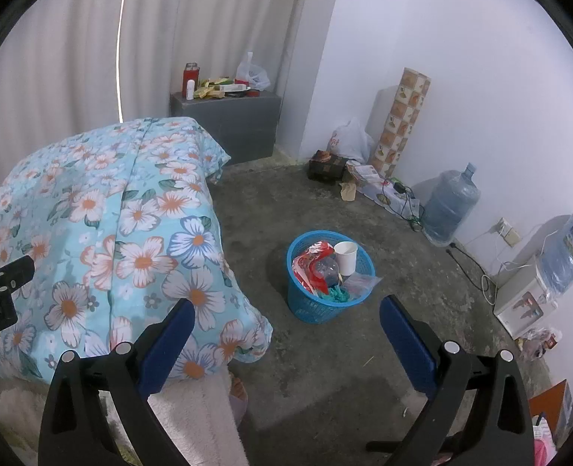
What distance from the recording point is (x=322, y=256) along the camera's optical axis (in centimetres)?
61.0

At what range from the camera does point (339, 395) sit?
0.545m

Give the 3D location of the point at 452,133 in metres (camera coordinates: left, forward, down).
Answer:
(-0.963, 0.988, -0.580)

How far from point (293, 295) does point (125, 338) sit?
19.79 inches

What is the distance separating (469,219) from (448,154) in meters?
0.408

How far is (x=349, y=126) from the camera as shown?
134.1cm

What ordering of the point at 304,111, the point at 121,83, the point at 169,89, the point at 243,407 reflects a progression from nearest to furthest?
the point at 243,407, the point at 121,83, the point at 169,89, the point at 304,111

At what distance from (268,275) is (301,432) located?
542 millimetres

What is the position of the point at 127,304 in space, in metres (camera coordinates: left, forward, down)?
(0.151, 0.174, 0.067)

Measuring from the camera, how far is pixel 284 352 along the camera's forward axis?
62.6cm

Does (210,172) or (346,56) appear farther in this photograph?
(346,56)

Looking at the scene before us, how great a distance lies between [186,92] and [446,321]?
1615 mm

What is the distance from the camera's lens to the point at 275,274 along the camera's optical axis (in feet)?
2.683

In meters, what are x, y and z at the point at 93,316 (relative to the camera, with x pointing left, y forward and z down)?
(0.180, 0.149, 0.077)

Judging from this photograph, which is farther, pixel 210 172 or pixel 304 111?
pixel 304 111

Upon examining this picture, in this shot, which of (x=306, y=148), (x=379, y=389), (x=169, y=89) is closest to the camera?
(x=379, y=389)

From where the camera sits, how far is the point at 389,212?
1226 millimetres

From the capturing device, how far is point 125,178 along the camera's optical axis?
0.296m

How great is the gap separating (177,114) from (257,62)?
0.643 meters

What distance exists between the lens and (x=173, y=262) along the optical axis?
8.69 inches

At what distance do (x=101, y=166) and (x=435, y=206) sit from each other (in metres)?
1.383

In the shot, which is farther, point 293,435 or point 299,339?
point 299,339

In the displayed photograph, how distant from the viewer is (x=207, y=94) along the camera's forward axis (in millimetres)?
959
